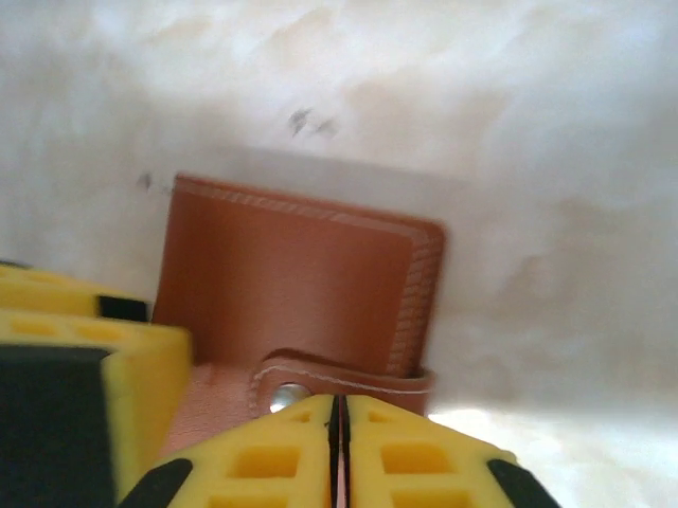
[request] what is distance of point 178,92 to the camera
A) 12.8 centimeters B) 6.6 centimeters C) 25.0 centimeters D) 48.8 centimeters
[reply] A) 12.8 centimeters
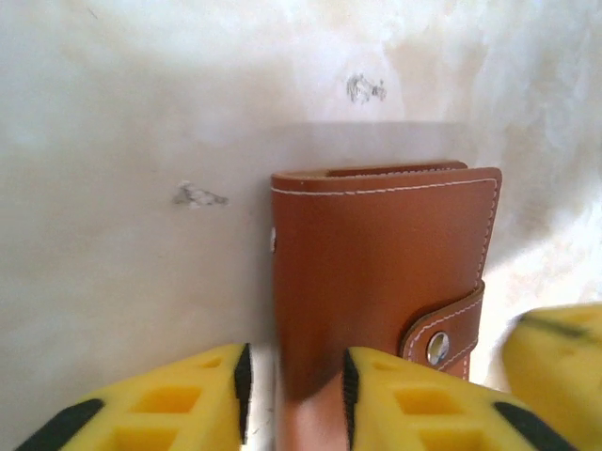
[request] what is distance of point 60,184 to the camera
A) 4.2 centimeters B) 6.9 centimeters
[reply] B) 6.9 centimeters
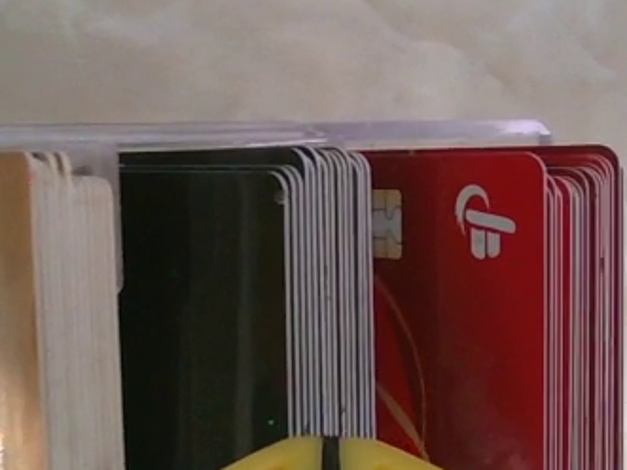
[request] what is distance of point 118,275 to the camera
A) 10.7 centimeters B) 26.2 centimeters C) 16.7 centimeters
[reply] A) 10.7 centimeters
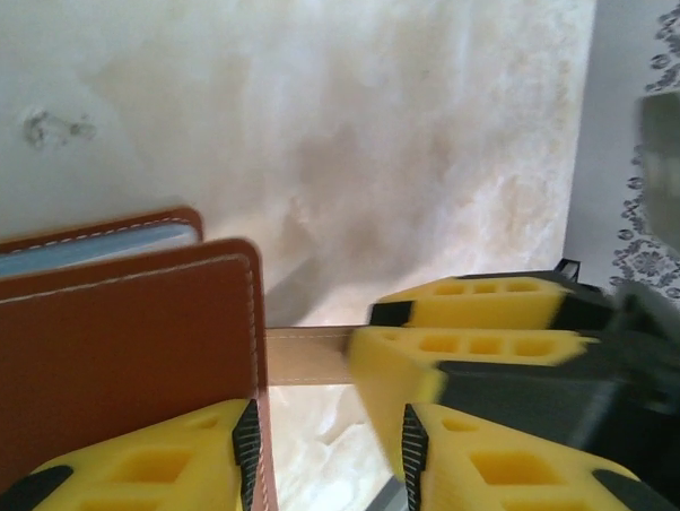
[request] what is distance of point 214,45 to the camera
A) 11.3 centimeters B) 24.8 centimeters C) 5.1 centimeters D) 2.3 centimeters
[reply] A) 11.3 centimeters
